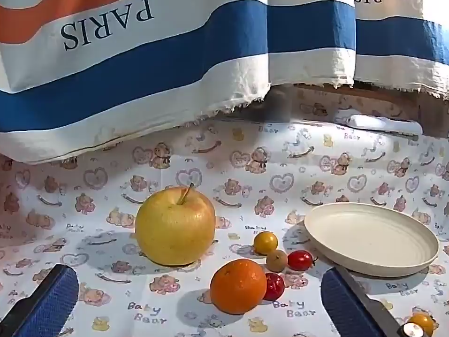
Q: If the camera can't move and both are equally far away, which of the yellow apple or the orange at (239, 282) would need a more telephoto setting to fill the picture?
A: The orange
Q: With y measured upward from the image's bottom edge, is the y of the yellow apple greater than the y of the orange at (239, 282)?
A: Yes
Q: If both sat the same distance from one lamp, which of the orange at (239, 282) or the yellow apple would cast the smaller shadow?
A: The orange
Q: To guide a person at the camera from the yellow apple to the red cherry tomato at (275, 284), do I say go left or right?
A: Right
Q: If this photo were turned upside down, would the yellow apple show up to the right or left of the red cherry tomato at (275, 284)?
A: Right
